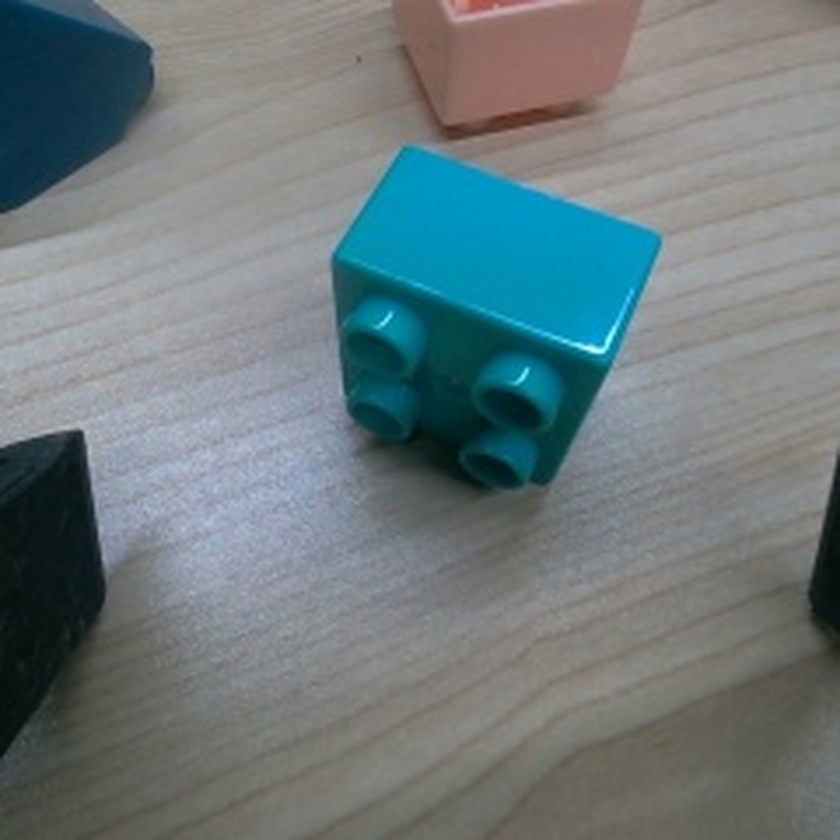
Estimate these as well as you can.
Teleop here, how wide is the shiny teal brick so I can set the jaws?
3.1cm

